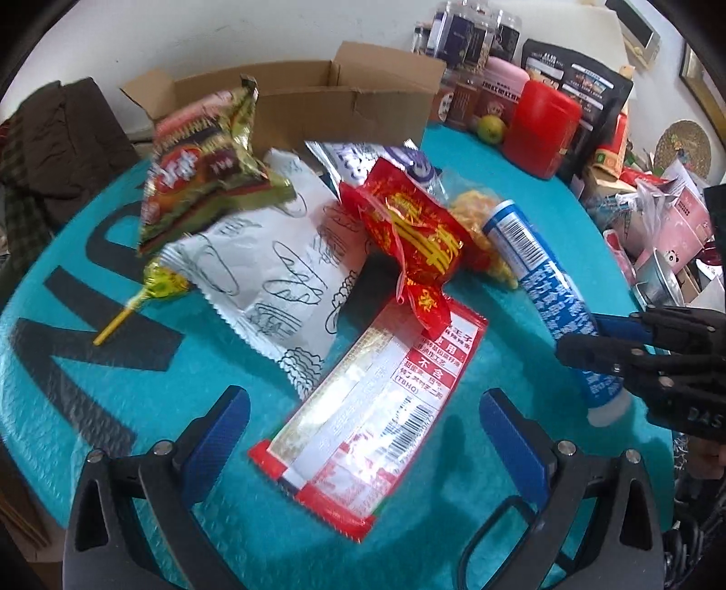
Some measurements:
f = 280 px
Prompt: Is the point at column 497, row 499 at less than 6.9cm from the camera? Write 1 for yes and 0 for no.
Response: 0

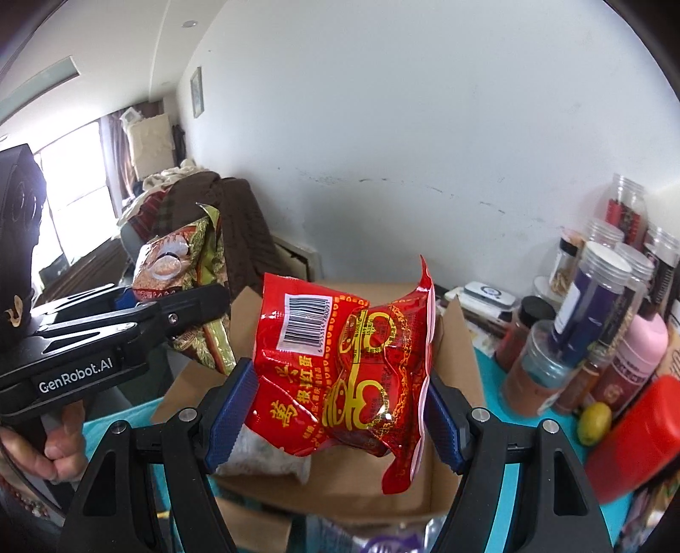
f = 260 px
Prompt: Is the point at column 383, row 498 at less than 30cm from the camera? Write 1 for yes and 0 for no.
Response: 1

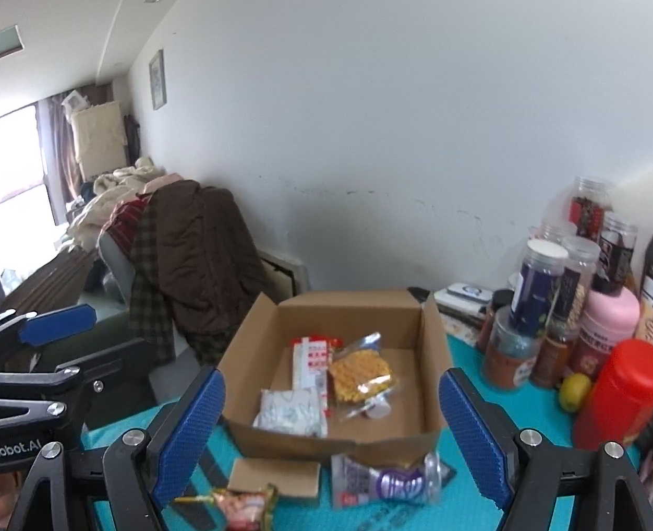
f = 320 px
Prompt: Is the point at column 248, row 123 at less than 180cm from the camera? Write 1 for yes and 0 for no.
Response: 1

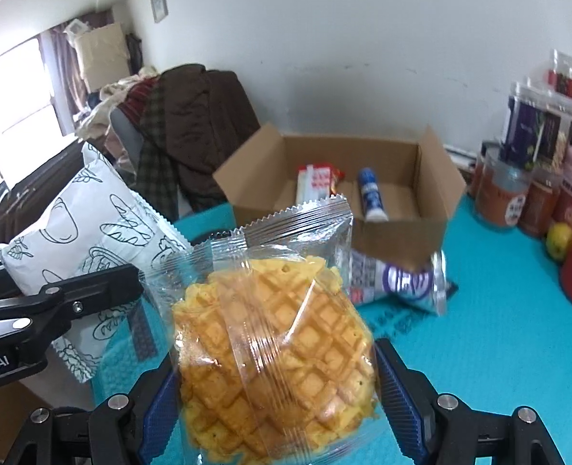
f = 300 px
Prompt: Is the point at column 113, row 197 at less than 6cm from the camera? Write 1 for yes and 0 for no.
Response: 0

